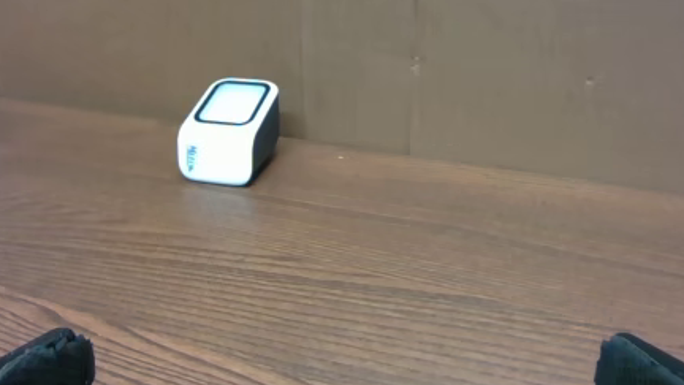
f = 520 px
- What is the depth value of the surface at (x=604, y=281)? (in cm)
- Around 41.7 cm.
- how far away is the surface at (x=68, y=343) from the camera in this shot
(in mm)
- The depth is 90 mm.
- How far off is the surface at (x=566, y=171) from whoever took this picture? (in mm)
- It's 592 mm away.
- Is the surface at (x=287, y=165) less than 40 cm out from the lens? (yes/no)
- No
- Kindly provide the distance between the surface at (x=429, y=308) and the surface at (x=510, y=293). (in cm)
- That's roughly 6.7 cm.
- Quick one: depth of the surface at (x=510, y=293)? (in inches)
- Its depth is about 15.9 in.
